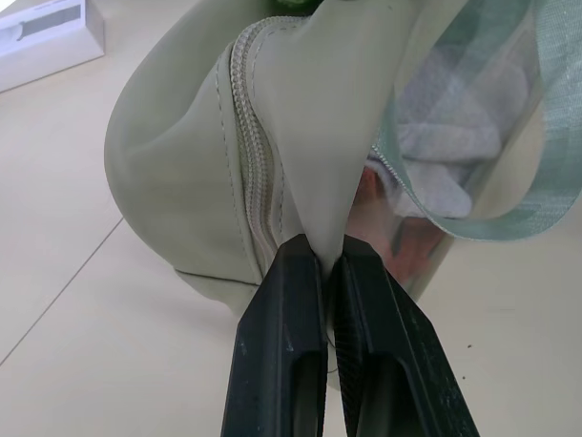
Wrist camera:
How far is the spot at (236, 346) from where the picture was taken?
Its depth is about 64 millimeters.
how far away is the spot at (277, 180) from the camera in this shot
It's roughly 97 millimeters from the lens.
Is the spot at (439, 197) in excess of 500 millimeters from the lens?
No.
What's the 3D distance the spot at (277, 180) to the spot at (8, 333)?
I get 250 millimeters.
Which of the spot at (218, 176) and the spot at (488, 311) is at the front, depth-wise?
The spot at (218, 176) is nearer.
Give me the range from the camera to the spot at (8, 333).
244 millimeters from the camera.
